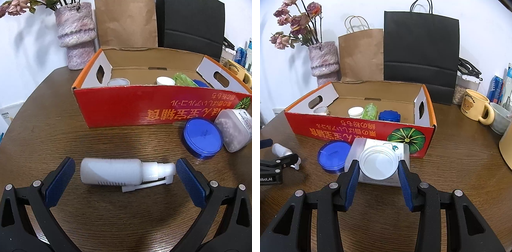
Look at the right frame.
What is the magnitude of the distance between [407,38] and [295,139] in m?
0.435

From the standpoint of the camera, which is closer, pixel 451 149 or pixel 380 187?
pixel 380 187

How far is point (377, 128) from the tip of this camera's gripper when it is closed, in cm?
6.3

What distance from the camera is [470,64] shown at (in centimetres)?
34.6

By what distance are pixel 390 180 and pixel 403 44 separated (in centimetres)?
37.8

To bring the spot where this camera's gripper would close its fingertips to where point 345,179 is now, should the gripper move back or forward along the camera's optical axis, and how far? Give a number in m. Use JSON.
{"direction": "back", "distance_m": 0.049}

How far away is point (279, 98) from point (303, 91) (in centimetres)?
37.4

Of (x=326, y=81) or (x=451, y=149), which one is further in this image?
(x=326, y=81)

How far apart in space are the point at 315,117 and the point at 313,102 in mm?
153

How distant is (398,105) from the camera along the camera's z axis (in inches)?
14.24

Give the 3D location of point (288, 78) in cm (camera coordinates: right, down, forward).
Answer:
(-66.8, -34.5, 57.3)

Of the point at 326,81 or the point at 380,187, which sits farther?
the point at 326,81

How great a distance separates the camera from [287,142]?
224 millimetres

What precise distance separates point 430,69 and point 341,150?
35.4cm

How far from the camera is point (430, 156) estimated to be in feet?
0.667

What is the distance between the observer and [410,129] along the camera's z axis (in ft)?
0.544

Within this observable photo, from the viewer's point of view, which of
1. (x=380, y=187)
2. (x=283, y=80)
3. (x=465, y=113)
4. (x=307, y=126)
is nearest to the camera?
(x=380, y=187)

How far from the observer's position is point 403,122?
11.42 inches

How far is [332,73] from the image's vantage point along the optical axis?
1.461ft

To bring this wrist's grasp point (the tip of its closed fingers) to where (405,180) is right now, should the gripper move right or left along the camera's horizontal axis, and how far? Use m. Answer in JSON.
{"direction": "right", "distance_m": 0.022}

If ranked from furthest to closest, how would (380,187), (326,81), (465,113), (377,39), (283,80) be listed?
(283,80)
(326,81)
(377,39)
(465,113)
(380,187)

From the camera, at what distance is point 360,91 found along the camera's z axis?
0.390 meters

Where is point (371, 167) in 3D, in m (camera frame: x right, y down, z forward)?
(-0.014, 0.040, 0.111)

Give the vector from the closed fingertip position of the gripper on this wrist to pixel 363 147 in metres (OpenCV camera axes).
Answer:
(-0.024, -0.012, 0.035)

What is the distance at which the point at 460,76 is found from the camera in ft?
1.052

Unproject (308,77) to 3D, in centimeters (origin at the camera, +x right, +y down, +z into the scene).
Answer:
(-45.1, -29.4, 55.5)

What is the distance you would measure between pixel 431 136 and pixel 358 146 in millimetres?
109
